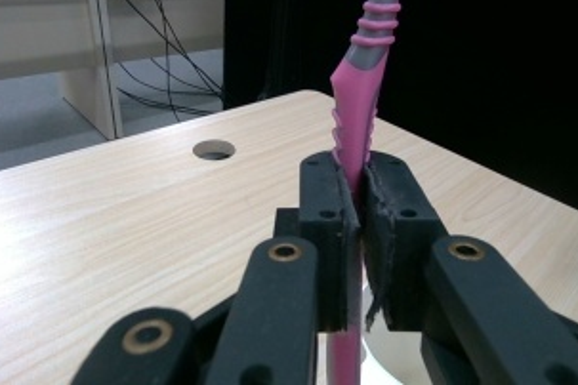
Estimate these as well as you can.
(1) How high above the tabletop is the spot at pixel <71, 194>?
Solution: 0.0 inches
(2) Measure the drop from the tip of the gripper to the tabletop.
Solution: 7.5 inches
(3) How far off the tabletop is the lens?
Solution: 9.9 inches
